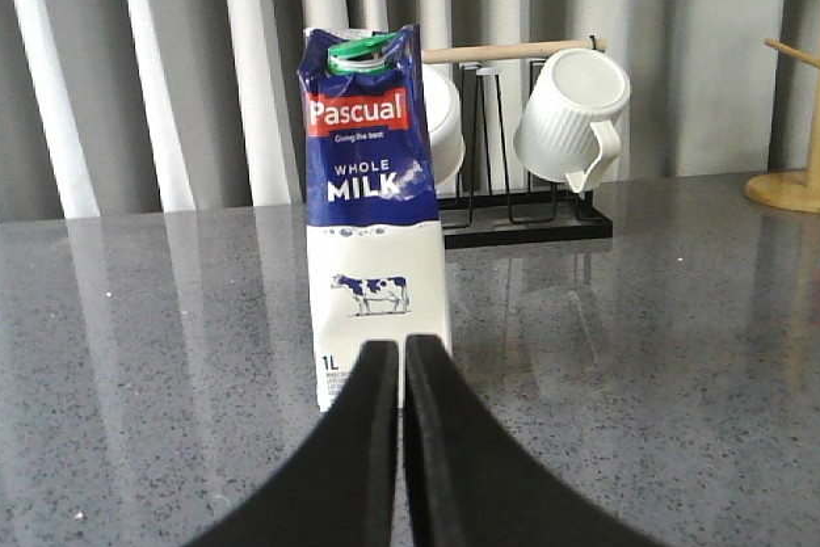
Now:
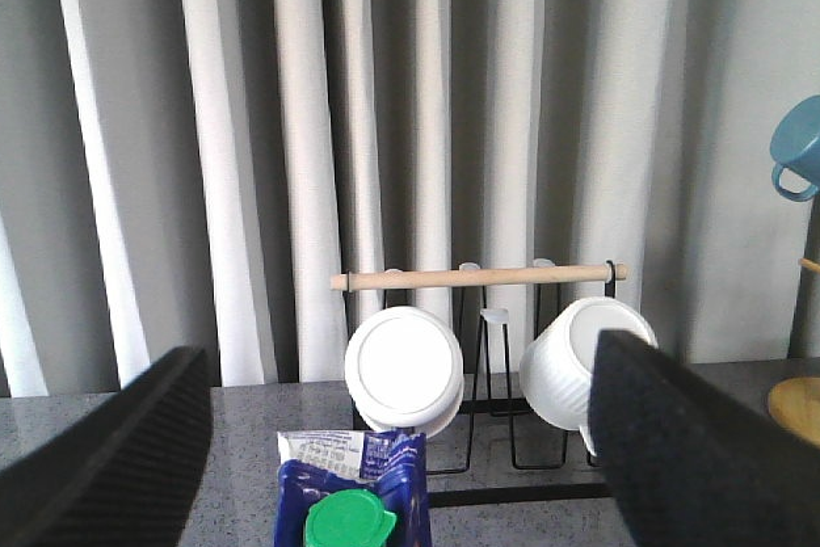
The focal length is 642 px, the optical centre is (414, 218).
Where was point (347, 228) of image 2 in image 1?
hidden
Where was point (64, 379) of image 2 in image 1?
[113, 202]
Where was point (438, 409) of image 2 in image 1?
[440, 135]
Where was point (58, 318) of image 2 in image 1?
[105, 143]
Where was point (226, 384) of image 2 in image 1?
[256, 204]
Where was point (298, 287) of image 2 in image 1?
hidden
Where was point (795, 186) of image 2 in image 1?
out of view
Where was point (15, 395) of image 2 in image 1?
[69, 216]
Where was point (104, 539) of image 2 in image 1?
on the gripper
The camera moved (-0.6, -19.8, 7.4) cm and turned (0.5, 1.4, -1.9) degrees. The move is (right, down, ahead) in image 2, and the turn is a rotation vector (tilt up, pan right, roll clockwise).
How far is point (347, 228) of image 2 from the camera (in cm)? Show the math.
Match in image 1: hidden, so can't triangulate
Depth ~ 64.1 cm
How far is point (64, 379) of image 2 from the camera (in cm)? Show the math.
Match in image 1: (113, 202)
Lens distortion: small
Without the rotation = (113, 202) rotated by (-0.5, -1.4, 1.9) degrees = (94, 197)
Disparity in y = 197 - 379 = -182 px
Pixels from centre = 197 - 218 = -21 px
Depth = (focal length * move down - pixels from centre * move ahead) / disparity = (642 * (-19.8) - (-21) * 7.4) / (-182) = (-12711.6 - (-155.4)) / (-182) = -12556.2 / (-182) = 69.0 cm
